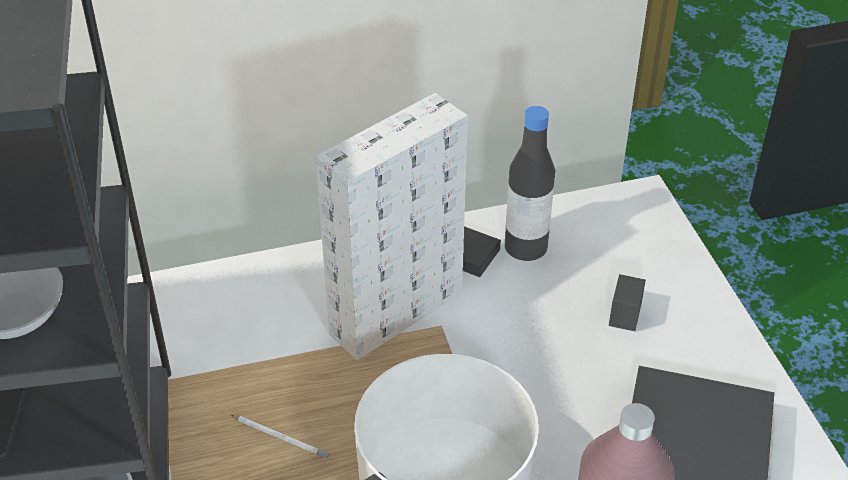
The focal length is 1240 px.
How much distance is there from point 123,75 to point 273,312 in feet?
1.20

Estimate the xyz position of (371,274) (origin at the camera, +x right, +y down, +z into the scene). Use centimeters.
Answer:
(-6.3, 4.1, 147.9)

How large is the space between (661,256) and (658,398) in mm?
288

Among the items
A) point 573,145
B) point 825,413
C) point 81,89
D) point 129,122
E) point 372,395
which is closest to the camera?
point 81,89

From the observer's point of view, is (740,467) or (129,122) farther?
(129,122)

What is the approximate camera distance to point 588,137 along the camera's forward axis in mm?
1921

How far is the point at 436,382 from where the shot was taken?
1.45 meters

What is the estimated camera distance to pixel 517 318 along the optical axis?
1.61 m

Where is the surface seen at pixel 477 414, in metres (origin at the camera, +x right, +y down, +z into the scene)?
(0.064, 0.207, 1.472)

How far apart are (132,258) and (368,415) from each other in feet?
1.94

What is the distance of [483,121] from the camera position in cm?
183.9

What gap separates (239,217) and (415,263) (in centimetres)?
40.6

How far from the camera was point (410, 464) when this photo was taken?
4.728 ft

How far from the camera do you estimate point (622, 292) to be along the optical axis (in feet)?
5.18

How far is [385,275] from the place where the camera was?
1.50 meters

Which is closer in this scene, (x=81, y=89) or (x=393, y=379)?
(x=81, y=89)

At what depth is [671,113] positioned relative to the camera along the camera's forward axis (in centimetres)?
310.7
